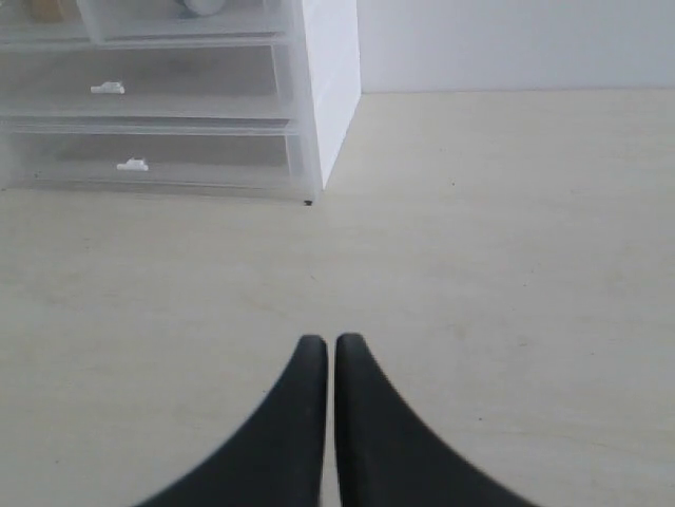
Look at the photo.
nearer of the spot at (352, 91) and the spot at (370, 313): spot at (370, 313)
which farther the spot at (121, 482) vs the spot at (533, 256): spot at (533, 256)
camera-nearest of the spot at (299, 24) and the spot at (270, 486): spot at (270, 486)
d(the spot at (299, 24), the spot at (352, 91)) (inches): 8.6
